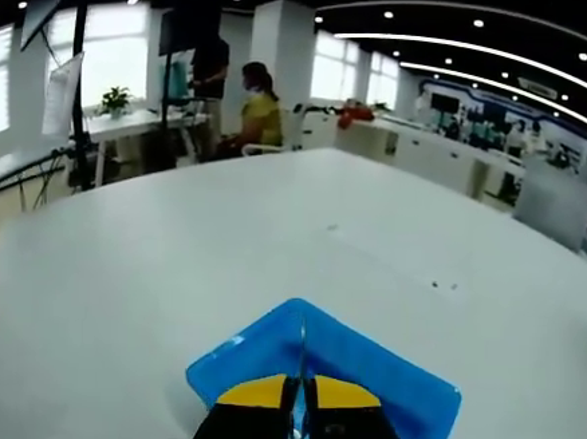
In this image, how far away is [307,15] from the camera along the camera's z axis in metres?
3.298

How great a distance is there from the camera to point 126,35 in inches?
115.47

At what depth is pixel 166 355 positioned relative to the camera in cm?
22.2

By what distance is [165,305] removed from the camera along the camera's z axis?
281 mm

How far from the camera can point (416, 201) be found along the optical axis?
2.197ft

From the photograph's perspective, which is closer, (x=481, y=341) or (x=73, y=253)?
(x=481, y=341)

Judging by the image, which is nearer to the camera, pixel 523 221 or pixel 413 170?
pixel 523 221

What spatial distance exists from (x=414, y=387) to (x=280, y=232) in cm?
32.3

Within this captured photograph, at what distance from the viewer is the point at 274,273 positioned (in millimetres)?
355

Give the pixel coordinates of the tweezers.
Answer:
[302, 359]

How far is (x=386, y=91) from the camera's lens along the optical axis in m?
5.657

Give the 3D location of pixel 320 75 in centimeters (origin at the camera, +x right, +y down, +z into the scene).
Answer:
(53.2, -286.9, 507.7)

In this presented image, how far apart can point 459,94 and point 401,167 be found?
3.675 m

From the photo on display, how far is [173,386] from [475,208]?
2.690 feet

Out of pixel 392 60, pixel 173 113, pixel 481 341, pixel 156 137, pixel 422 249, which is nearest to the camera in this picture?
pixel 481 341

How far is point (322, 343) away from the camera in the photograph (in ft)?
0.743

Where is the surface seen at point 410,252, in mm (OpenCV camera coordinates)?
(194, 53, 438)

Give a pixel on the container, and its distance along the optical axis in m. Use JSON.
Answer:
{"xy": [401, 386], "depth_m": 0.182}

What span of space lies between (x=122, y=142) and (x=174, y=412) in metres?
3.228
